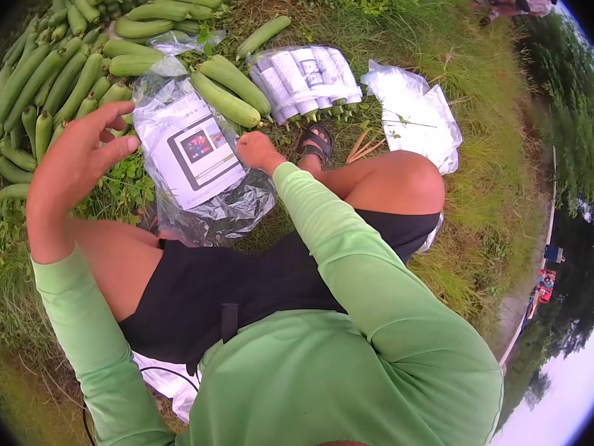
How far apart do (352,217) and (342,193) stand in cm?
11.0

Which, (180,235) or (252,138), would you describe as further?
(180,235)

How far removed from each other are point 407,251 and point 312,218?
162mm

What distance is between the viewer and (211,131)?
0.579 metres

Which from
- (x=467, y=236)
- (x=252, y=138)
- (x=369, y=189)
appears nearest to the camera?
(x=369, y=189)

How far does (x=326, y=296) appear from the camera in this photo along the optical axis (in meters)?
0.345

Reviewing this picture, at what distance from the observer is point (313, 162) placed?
0.678 m

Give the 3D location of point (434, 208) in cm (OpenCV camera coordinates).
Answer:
(21.7, -2.4, 31.5)

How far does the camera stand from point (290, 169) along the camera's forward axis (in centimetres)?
42.7

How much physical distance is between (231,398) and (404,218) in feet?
1.115

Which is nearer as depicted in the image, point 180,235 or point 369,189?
point 369,189

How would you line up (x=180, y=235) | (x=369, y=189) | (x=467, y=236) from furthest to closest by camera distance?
(x=467, y=236) → (x=180, y=235) → (x=369, y=189)

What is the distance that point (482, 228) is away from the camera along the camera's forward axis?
131.0 cm

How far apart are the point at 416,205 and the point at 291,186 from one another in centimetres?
21.1

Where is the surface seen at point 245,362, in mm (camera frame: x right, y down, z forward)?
(-63, 171, 239)

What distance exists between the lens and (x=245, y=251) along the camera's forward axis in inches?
26.65

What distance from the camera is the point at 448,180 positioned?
0.941m

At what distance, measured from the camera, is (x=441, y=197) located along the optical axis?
1.040ft

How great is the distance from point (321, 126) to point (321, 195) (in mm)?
470

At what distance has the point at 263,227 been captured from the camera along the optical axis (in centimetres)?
67.7

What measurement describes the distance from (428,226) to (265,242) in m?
0.480

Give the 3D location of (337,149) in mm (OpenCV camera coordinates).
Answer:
(144, -261, 773)

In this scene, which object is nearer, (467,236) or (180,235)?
(180,235)
